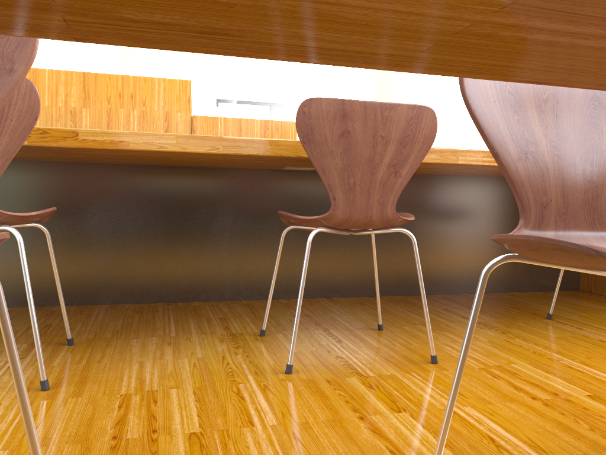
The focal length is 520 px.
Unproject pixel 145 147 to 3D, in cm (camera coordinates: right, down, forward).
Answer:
(-42, -21, 139)

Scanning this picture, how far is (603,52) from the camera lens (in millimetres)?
391

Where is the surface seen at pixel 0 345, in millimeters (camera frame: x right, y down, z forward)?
(-865, 338, 1503)

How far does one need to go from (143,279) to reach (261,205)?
566 mm

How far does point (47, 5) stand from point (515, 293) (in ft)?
8.43

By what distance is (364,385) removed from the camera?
4.10ft

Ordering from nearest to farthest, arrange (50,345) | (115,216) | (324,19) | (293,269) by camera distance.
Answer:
(324,19)
(50,345)
(115,216)
(293,269)

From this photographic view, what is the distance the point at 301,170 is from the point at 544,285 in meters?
1.37

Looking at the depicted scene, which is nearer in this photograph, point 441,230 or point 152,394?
point 152,394

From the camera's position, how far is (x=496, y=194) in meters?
2.52

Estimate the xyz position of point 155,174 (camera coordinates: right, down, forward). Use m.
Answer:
(-0.59, -0.21, 2.10)

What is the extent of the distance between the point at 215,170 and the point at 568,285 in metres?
1.85

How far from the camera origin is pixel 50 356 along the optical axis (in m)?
1.42

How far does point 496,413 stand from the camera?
1.10 metres

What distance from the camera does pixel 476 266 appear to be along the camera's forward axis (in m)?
2.51

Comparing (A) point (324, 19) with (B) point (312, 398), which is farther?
(B) point (312, 398)

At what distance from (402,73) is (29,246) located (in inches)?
75.2

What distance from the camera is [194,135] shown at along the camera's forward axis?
1425 millimetres

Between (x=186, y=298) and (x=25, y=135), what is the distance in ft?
3.71

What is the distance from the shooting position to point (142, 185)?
2089 mm

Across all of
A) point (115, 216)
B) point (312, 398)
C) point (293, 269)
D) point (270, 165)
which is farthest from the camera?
point (293, 269)

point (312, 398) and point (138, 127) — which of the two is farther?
point (138, 127)

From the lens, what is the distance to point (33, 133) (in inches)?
52.0
